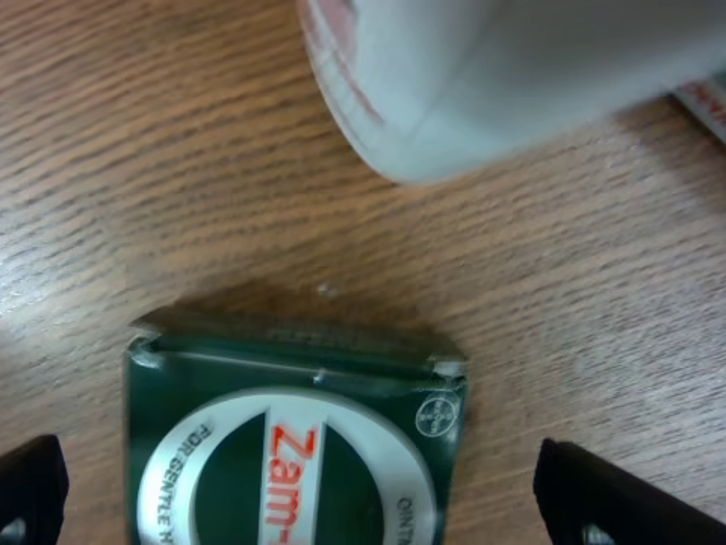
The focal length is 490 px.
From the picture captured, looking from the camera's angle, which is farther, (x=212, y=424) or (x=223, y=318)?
(x=223, y=318)

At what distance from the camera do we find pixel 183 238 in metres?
0.11

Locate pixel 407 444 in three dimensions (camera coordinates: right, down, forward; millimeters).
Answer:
(8, 30, 87)

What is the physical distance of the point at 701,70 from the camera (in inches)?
3.70

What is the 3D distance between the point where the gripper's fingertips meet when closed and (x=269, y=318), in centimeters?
3.0

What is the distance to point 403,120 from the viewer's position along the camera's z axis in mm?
102

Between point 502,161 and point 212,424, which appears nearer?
point 212,424

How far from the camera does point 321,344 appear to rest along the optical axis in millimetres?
92

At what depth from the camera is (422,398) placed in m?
0.09

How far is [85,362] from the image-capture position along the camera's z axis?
110 millimetres

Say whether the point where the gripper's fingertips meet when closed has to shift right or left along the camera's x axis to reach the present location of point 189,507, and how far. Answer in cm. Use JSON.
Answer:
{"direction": "left", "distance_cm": 2.2}

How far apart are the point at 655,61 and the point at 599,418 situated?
0.254 ft

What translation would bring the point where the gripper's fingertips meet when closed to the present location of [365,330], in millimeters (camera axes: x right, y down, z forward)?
(10, -22, 15)

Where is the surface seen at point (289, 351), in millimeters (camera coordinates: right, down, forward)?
(-13, 14, 85)

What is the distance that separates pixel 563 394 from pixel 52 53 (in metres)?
0.14

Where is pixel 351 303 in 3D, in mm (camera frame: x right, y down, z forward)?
(-3, 7, 111)

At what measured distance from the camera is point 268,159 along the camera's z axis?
104 mm

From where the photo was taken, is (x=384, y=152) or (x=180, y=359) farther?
(x=384, y=152)

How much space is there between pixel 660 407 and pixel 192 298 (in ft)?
0.36

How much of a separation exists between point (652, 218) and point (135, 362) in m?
0.11

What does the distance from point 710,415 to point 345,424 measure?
91mm

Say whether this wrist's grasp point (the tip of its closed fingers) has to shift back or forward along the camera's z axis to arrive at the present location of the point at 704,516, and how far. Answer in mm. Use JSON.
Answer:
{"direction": "back", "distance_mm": 28}

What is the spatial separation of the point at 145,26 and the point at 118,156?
1.09 inches

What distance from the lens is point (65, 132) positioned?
0.330ft

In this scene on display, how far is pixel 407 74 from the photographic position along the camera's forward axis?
98mm
